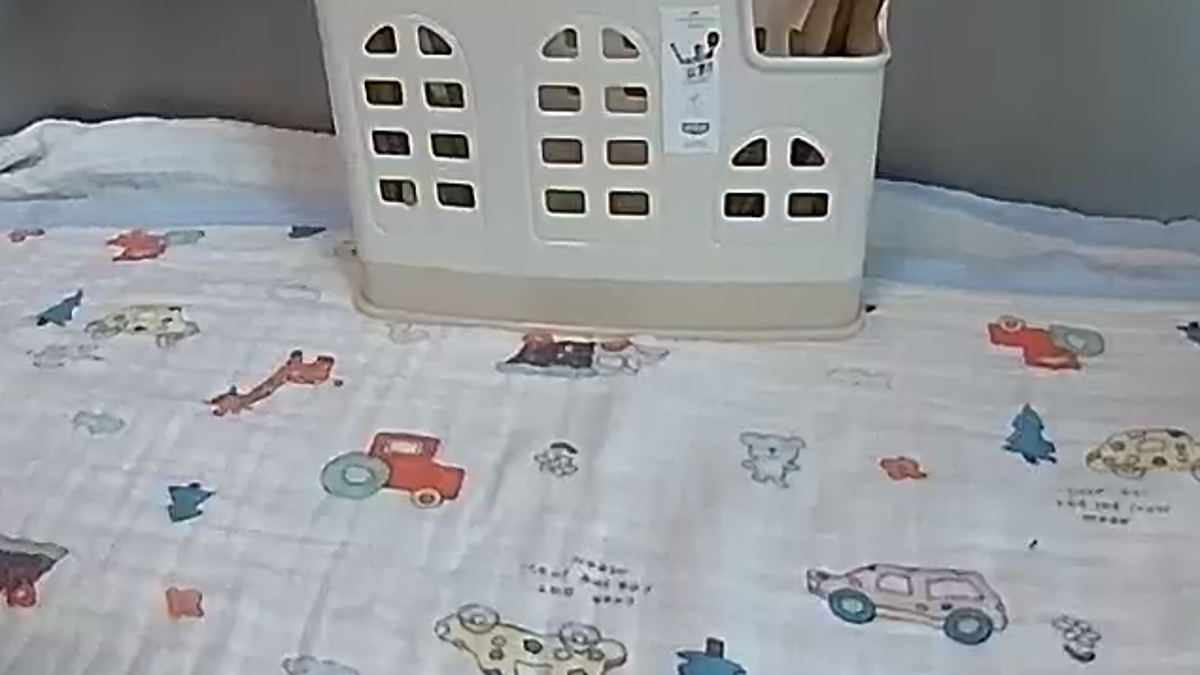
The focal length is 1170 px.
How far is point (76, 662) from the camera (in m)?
0.31
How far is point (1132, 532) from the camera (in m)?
0.32
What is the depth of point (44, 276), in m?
0.49
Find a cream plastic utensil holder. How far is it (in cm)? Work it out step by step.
Pixel: (567, 121)
Edges: (335, 121), (877, 121)
Size in pixels = 877 − 335 = 542 px
True size ≈ 18.7 cm
Depth = focal length × true size ÷ size in pixels = 1170 × 18.7 ÷ 542 = 40.4 cm
